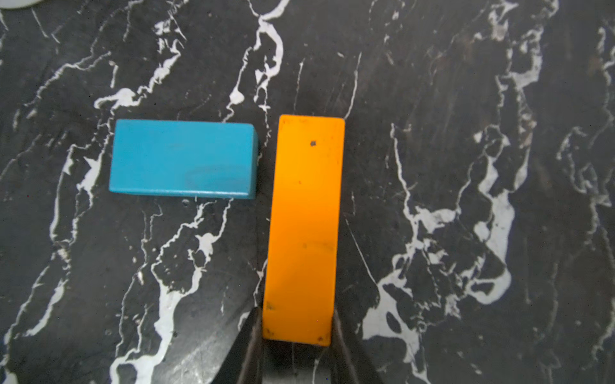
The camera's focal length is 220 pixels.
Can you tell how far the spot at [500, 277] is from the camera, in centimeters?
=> Roughly 10.2 cm.
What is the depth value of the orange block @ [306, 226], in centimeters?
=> I'd estimate 8.3 cm.
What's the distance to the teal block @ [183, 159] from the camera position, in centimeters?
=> Looks like 9.0 cm.
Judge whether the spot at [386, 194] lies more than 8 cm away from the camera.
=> yes
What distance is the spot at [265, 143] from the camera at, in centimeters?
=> The depth is 10.6 cm.
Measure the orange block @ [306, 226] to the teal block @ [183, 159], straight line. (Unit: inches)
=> 2.3 in or so.
